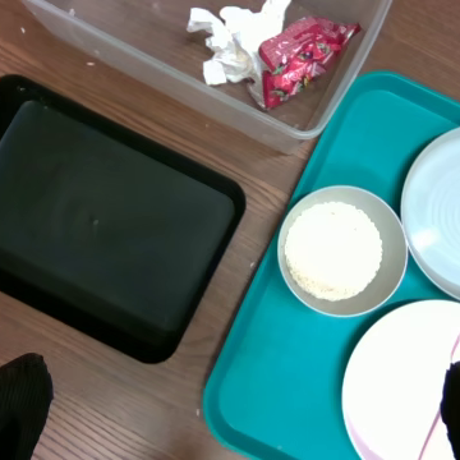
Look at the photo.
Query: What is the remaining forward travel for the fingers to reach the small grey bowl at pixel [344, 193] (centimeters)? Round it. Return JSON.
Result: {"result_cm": 30}
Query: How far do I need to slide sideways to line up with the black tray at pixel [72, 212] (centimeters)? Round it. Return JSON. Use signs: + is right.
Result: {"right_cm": -18}
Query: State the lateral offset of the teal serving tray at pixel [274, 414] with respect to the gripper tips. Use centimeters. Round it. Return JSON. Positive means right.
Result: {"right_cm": 3}
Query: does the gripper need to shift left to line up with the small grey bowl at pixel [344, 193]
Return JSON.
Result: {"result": false}
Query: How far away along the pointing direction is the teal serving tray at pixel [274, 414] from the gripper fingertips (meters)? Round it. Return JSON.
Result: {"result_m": 0.22}
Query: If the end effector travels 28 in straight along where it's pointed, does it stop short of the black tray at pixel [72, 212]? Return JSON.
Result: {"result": false}
